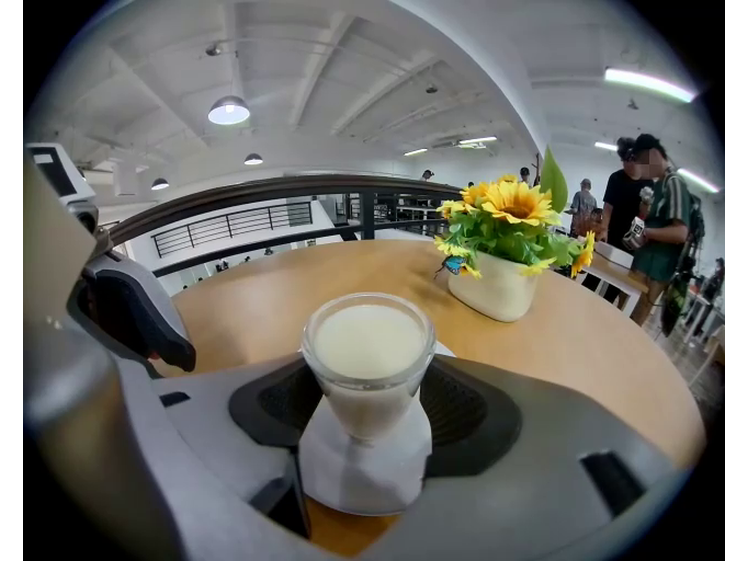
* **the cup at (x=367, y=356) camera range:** 6.2 centimeters
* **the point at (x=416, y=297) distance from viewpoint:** 23.8 centimeters
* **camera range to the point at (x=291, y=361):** 6.8 centimeters
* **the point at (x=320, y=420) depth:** 8.2 centimeters
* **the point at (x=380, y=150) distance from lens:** 533.0 centimeters
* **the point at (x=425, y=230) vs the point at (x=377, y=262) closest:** The point at (x=377, y=262)
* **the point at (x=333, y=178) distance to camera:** 60.0 centimeters
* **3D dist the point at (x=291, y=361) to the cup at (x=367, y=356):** 3.7 centimeters
